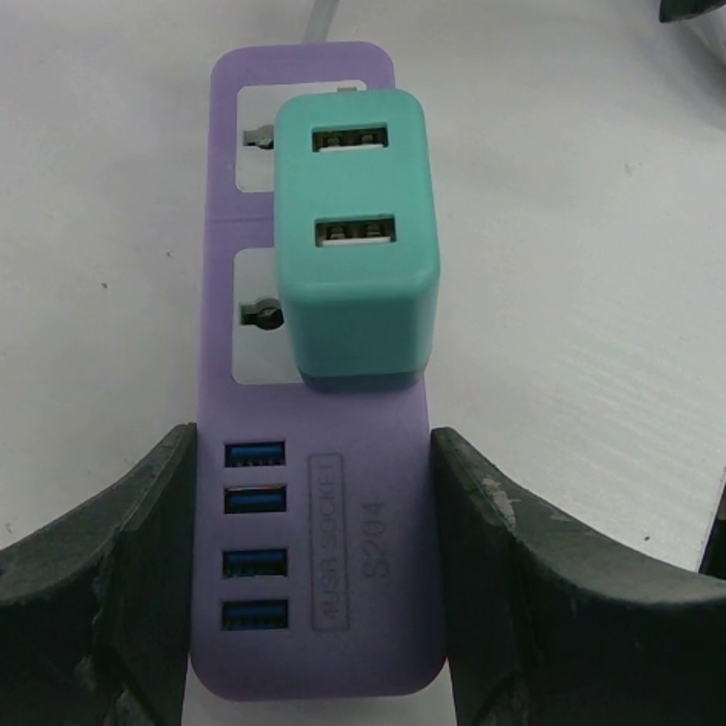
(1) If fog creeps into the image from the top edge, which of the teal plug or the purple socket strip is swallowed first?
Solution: the teal plug
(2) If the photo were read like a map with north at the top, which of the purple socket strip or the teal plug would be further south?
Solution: the purple socket strip
